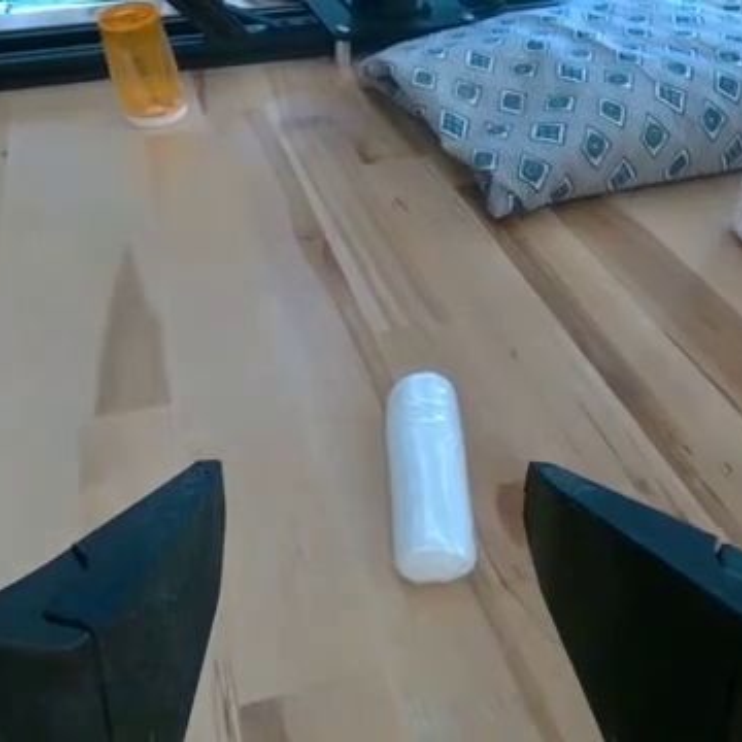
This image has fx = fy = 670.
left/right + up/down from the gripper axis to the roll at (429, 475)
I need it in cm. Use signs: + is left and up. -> [-2.8, -5.5]
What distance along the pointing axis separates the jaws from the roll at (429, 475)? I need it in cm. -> 10.4
